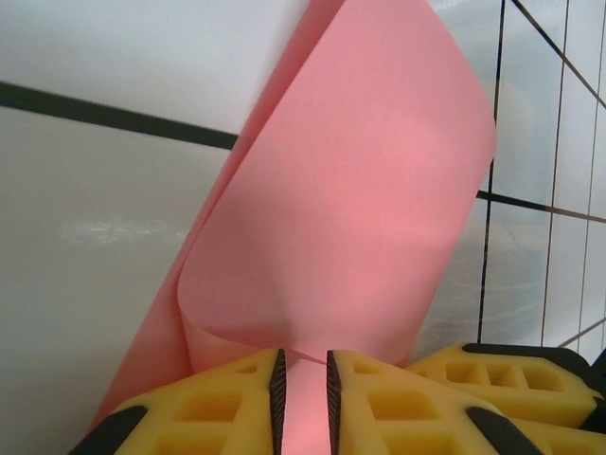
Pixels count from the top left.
**Question:** how far forward along the gripper's pointing direction is the pink sheet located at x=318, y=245 relative to the finger tips
**Answer:** approximately 0.025 meters

**Question:** Lining up with the pink sheet — what's the left/right and up/down move for the gripper?
**Answer:** 0.003 meters right / 0.020 meters up

